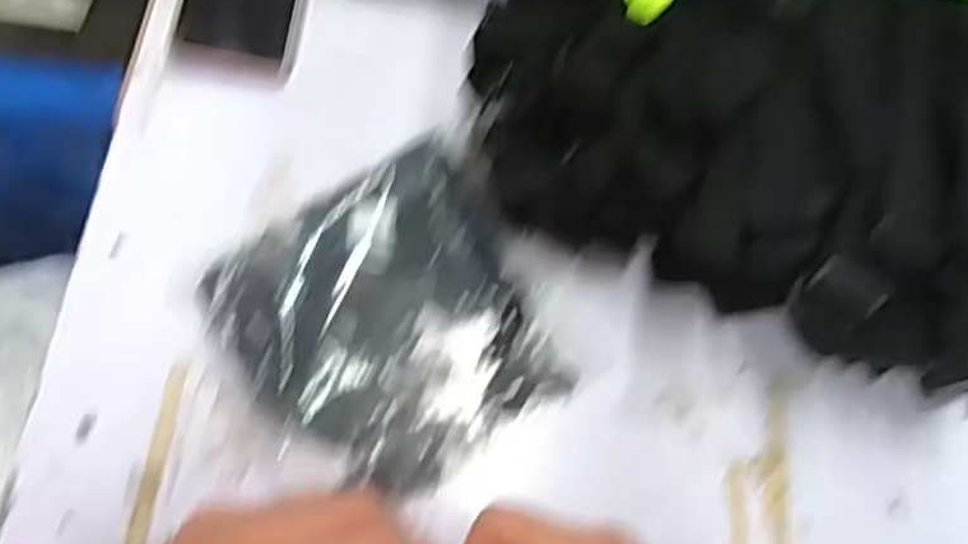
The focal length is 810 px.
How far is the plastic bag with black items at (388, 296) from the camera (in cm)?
45.5
